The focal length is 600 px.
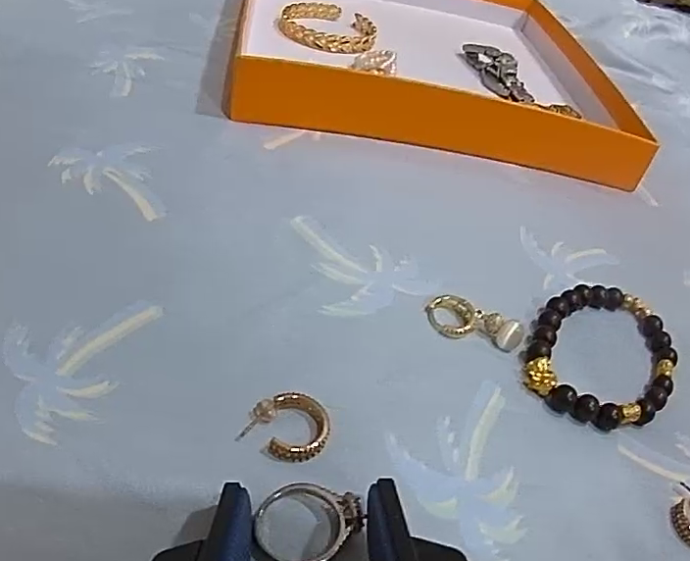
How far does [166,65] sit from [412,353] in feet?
0.652

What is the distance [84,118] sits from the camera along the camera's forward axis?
232mm

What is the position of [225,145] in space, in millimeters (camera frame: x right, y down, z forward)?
(-47, -54, 233)

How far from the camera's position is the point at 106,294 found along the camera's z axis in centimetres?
16.4

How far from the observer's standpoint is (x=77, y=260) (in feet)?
0.564

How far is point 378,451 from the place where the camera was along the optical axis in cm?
14.5

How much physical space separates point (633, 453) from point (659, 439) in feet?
0.046

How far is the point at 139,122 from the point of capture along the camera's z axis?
9.27 inches

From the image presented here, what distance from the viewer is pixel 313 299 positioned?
7.08 inches

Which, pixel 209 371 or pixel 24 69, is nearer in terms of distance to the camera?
pixel 209 371

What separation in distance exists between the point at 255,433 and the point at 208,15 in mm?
283

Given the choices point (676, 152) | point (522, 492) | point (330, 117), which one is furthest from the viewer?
point (676, 152)

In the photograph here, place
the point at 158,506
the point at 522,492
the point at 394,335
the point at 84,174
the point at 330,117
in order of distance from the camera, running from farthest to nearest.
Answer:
the point at 330,117 → the point at 84,174 → the point at 394,335 → the point at 522,492 → the point at 158,506

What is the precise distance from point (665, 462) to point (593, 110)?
231 millimetres

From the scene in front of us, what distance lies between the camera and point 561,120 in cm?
25.8

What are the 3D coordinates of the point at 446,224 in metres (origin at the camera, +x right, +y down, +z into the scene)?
(0.038, -0.021, 0.224)

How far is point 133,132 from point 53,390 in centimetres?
12.8

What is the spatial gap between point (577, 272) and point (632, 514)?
0.102 metres

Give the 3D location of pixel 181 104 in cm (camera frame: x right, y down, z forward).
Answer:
(-7.0, -7.9, 25.2)

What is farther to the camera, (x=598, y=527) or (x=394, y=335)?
(x=394, y=335)

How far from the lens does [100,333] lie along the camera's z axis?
0.504 ft

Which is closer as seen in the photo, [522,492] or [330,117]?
[522,492]

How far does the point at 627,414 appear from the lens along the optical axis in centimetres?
16.6
